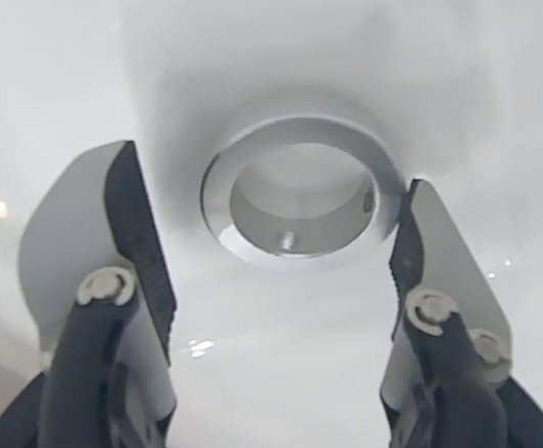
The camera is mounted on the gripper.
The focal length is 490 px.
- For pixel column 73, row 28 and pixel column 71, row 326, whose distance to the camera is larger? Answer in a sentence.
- Pixel column 73, row 28, it's more distant.
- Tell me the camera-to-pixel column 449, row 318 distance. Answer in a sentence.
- I'd say 9.6cm.
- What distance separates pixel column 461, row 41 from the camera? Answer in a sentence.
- The camera is 11.2cm from pixel column 461, row 41.
